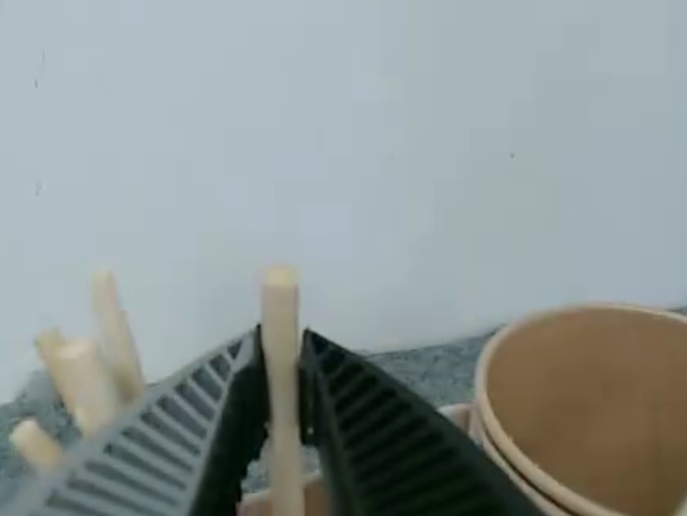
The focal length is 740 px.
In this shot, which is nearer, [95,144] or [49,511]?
[49,511]

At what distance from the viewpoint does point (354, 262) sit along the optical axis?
45.5 cm

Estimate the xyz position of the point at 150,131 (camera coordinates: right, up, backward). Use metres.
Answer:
(-0.098, 0.064, -0.369)

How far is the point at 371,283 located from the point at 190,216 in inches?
4.95

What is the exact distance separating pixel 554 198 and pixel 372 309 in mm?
137

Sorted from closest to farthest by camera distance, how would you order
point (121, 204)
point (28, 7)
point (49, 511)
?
1. point (49, 511)
2. point (28, 7)
3. point (121, 204)

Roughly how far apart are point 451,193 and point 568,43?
0.360 ft

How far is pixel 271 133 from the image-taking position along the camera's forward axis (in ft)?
1.292

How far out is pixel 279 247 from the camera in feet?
1.420

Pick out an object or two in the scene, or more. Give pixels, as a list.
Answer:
- upright chopstick (279, 306)

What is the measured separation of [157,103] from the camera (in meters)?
0.363

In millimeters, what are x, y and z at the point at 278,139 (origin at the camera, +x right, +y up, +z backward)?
(-36, 64, -397)

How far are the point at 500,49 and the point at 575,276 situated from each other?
17.6 centimetres

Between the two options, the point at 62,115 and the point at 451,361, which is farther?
the point at 451,361

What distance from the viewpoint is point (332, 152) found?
413 millimetres

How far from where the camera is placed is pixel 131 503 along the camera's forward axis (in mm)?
83

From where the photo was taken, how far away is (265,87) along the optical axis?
379 mm

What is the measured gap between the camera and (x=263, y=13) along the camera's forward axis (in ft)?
1.174
